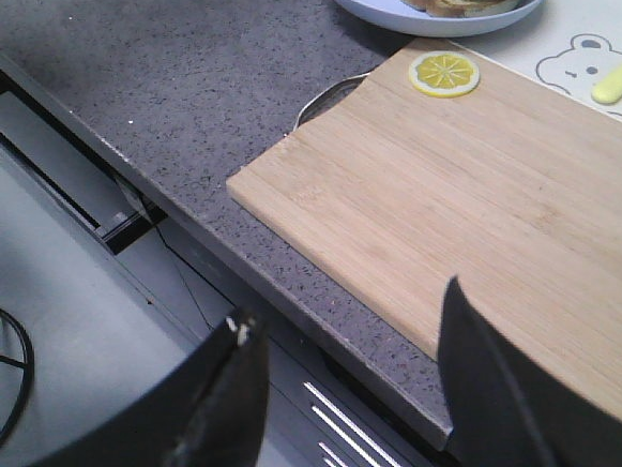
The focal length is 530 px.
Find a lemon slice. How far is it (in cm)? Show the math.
Location: (441, 73)
Opposite edges: (408, 73), (479, 73)
Size in pixels = 479 - 408 = 71 px
Real size: about 5.8 cm
Distance = focal length * real size / size in pixels = 530 * 5.8 / 71 = 43.3 cm
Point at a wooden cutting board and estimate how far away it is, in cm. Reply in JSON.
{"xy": [507, 187], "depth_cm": 36.5}
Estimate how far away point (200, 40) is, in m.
0.508
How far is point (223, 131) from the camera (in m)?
0.431
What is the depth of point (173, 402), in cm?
7.7
